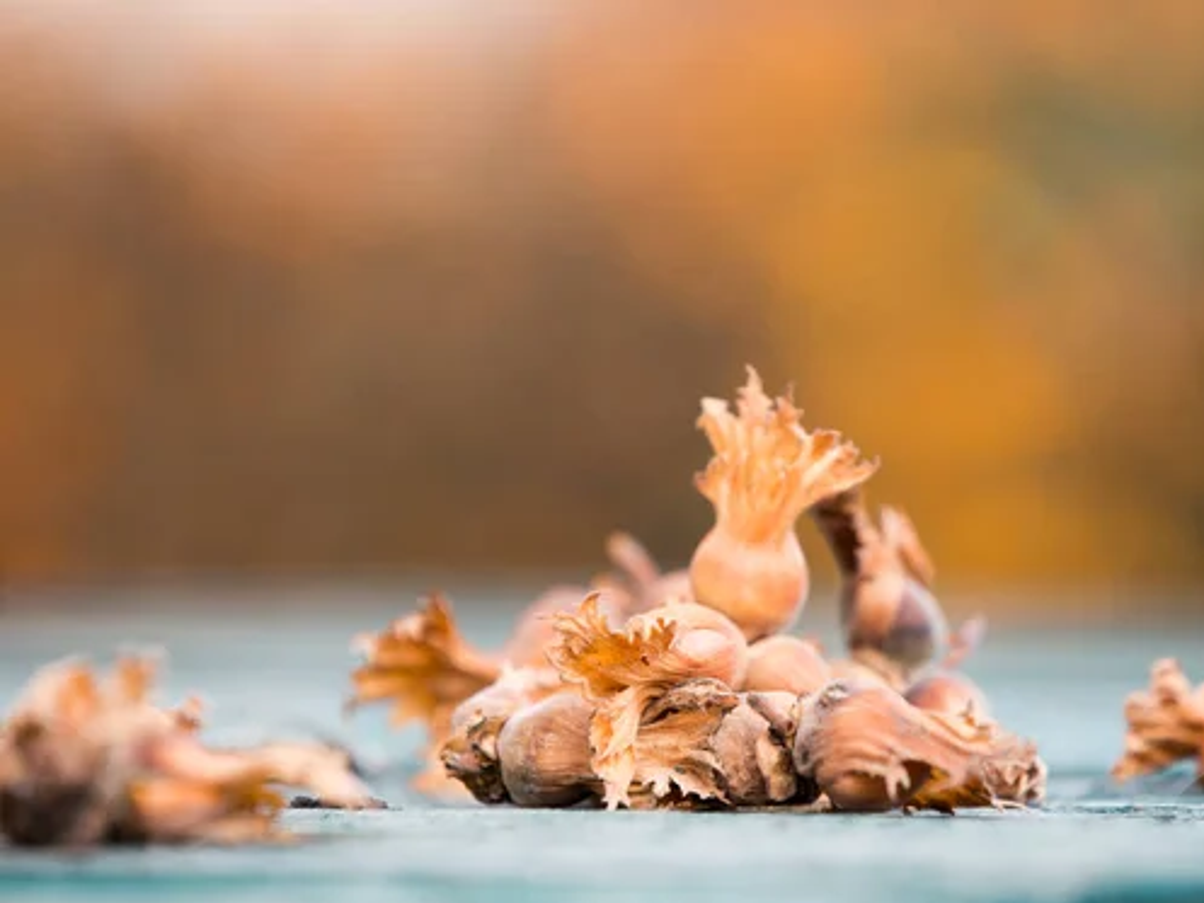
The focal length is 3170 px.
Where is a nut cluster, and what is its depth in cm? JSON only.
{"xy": [718, 662], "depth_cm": 50.6}
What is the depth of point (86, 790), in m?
0.431
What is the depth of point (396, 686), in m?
0.600
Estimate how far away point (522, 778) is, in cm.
51.9
